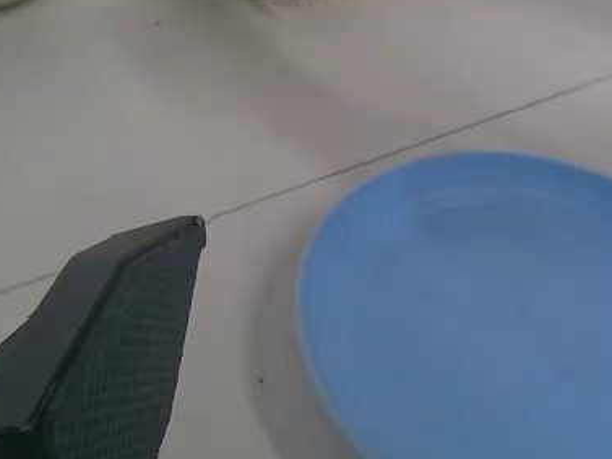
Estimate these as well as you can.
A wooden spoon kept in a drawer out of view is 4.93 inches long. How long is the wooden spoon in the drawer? 4.93 inches
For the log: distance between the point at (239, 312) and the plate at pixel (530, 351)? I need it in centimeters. approx. 11.1 cm
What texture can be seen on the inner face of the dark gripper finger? It has a fine grid-like texture of small ridges.
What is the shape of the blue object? Round
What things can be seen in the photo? A blue plate on a pale surface with a thin dark line, and a dark gripper finger at the left edge.
